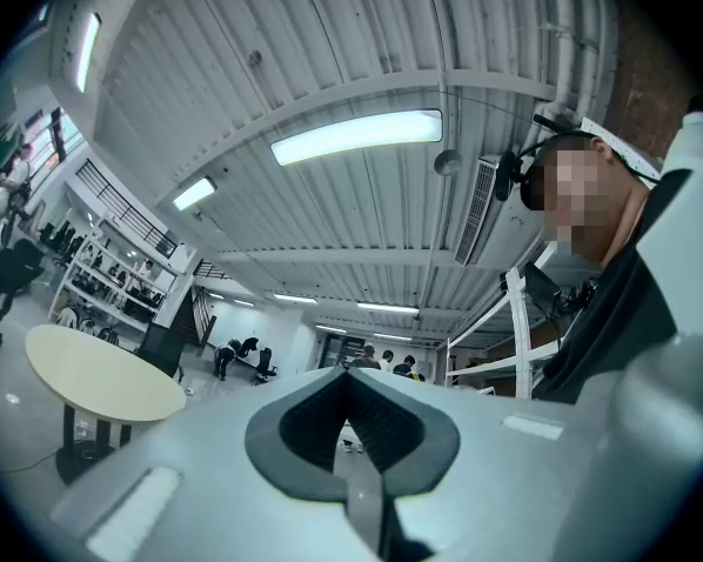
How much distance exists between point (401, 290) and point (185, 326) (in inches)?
290.49

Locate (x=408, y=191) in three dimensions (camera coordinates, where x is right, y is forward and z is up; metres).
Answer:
(0.569, 1.608, 0.891)

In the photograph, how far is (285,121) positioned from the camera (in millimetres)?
1182

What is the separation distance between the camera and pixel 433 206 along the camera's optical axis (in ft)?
5.528

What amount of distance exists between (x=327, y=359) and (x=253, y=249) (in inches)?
167.21

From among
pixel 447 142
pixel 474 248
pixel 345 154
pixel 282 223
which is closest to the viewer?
pixel 447 142

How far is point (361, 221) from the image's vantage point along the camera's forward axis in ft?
6.950

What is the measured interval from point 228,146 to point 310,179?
903mm

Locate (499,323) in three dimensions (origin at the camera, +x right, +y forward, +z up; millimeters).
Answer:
(1462, 1453, -426)

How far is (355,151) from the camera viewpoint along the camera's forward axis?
1358 millimetres

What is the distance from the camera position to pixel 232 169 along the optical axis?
1688mm

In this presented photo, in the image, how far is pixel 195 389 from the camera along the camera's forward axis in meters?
3.226

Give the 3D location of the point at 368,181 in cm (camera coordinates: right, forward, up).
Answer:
(17.3, 161.6, 98.4)

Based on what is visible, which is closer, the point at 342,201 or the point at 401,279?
the point at 342,201

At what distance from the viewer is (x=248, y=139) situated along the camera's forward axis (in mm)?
1340

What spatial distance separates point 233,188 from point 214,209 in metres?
0.850

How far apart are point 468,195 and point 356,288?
276.3 cm

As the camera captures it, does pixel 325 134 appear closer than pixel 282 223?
Yes

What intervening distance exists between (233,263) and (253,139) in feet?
12.342

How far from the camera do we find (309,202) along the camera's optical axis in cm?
201.3

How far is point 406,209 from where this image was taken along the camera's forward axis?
181.5cm

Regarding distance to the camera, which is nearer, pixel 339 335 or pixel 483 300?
pixel 483 300

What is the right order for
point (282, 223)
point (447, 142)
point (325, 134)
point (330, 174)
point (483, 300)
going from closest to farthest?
point (325, 134) → point (447, 142) → point (330, 174) → point (282, 223) → point (483, 300)
